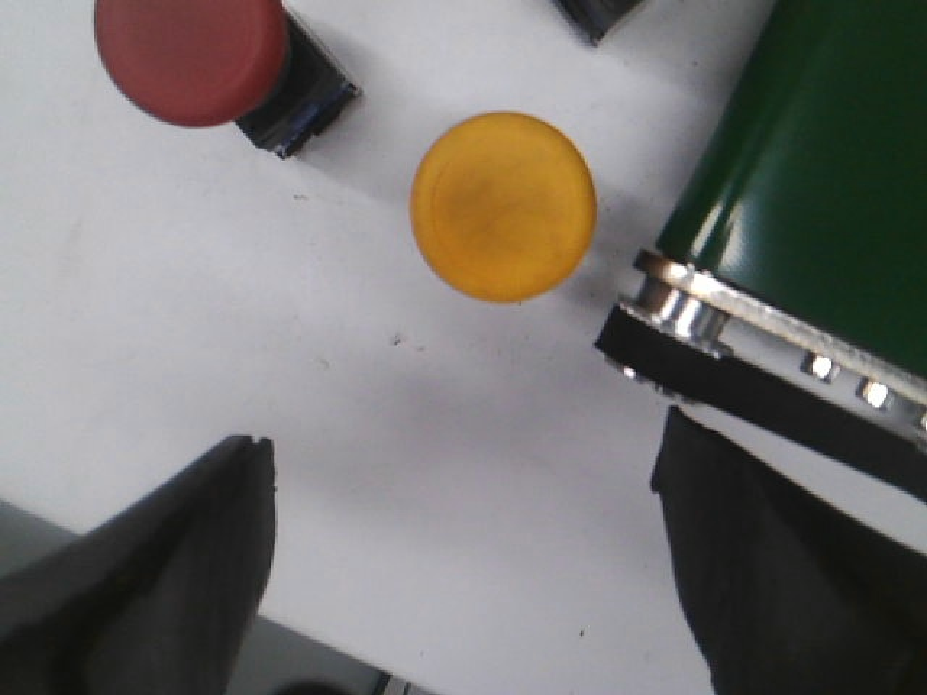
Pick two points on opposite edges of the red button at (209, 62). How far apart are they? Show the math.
Physical span ≈ 3.5 cm
Endpoints: (105, 62), (283, 62)
Span in pixels = 283 − 105 = 178 px
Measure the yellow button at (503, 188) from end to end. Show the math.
Physical span ≈ 3.8 cm
Endpoints: (503, 113), (503, 300)
Span in pixels = 300 − 113 = 187 px
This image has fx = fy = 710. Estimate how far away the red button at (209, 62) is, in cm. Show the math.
Distance = focal length × physical span ÷ span in pixels = 710 × 3.5 ÷ 178 = 14.0 cm
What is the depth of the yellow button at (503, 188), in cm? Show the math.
Distance = focal length × physical span ÷ span in pixels = 710 × 3.8 ÷ 187 = 14.4 cm
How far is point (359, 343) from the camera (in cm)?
22.6
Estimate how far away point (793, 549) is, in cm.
8.5
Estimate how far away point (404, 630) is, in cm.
24.1
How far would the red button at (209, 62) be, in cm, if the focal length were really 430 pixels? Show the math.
Distance = focal length × physical span ÷ span in pixels = 430 × 3.5 ÷ 178 = 8.5 cm
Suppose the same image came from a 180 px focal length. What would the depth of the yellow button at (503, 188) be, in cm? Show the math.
Distance = focal length × physical span ÷ span in pixels = 180 × 3.8 ÷ 187 = 3.7 cm
